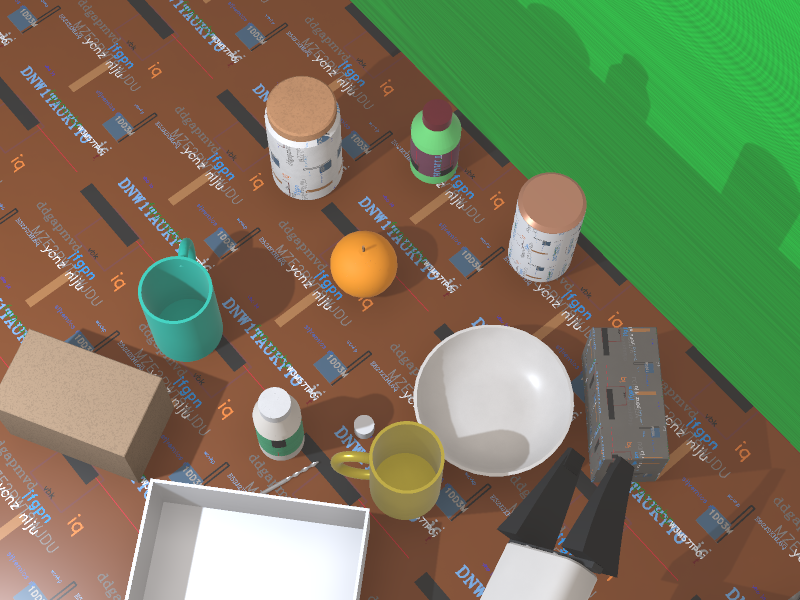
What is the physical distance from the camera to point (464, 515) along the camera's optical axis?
4.462 feet

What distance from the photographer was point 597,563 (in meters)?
1.146

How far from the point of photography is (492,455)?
1377 mm

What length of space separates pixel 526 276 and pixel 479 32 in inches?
24.62

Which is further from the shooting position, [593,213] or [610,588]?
[593,213]

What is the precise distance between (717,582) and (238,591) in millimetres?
450

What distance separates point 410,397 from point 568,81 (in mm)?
620

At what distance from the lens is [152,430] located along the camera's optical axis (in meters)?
1.350

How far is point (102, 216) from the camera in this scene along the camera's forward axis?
4.859 feet

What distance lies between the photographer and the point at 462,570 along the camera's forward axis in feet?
4.393

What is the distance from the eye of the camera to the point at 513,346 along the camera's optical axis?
140.7cm

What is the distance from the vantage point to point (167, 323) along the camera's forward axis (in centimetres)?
132.7

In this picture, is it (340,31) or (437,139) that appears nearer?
(437,139)

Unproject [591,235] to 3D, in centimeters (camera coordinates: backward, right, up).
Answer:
(-209.1, 28.2, 9.5)

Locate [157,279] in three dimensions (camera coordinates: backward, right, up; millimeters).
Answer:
(-1375, -235, 20)

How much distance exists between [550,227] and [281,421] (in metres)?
0.313

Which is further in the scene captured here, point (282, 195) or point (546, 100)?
point (546, 100)
